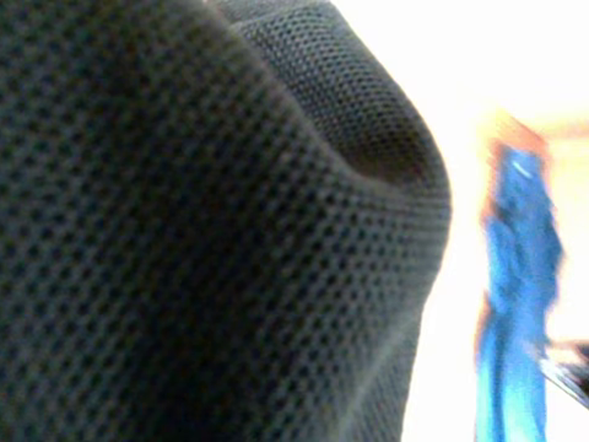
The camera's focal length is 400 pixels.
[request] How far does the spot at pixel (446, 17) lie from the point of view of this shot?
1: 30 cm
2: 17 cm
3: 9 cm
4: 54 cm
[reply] 4
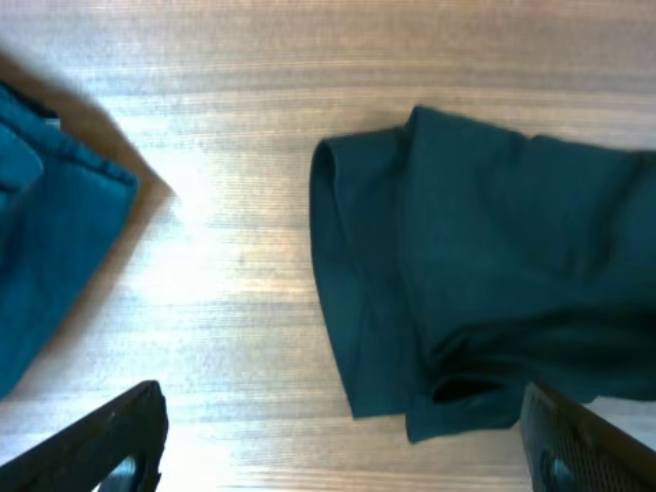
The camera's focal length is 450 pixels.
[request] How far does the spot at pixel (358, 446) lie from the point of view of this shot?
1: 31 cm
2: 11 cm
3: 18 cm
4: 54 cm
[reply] 1
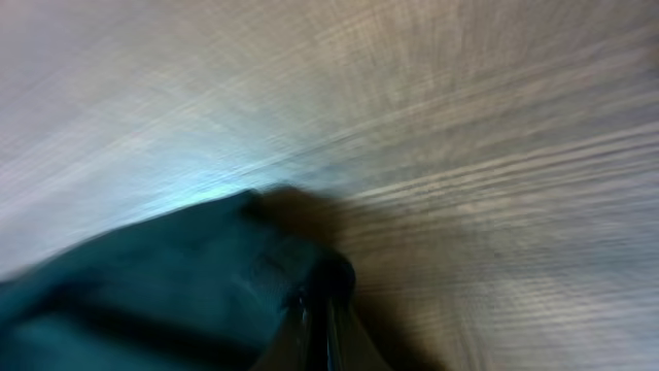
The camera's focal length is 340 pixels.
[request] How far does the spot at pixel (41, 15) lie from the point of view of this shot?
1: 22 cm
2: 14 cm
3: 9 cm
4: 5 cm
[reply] 1
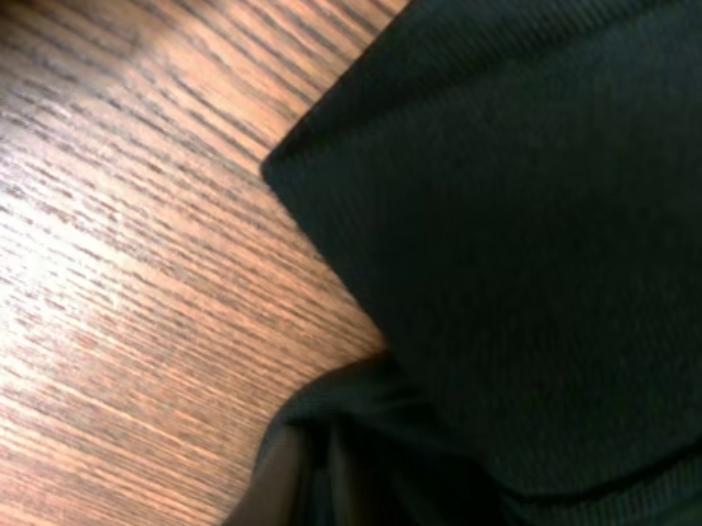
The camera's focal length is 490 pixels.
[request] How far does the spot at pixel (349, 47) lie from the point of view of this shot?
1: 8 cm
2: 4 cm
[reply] 1
